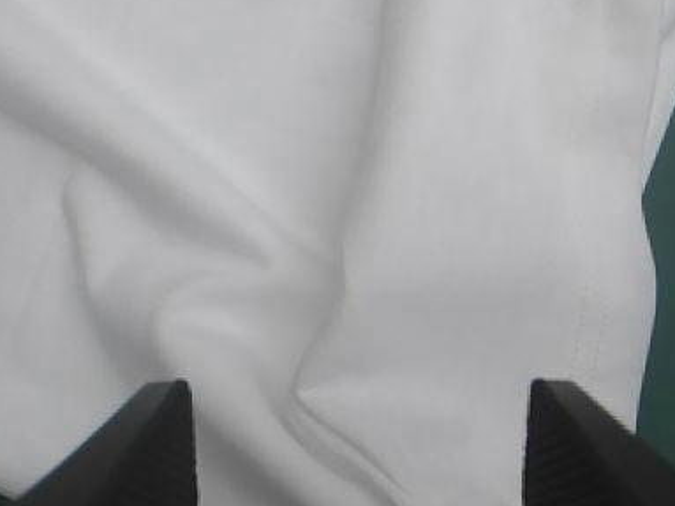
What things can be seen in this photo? A wrinkled white cloth, a dark green surface at the edge, and two dark gripper fingers.
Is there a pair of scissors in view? No.
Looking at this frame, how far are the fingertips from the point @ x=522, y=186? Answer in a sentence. The gap is 0.144 meters.
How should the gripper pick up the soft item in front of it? Pinch a raised fold and lift gently.
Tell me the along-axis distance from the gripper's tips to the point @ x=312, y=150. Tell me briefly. Roughly 0.147 meters.
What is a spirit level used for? Checking whether a surface is level.
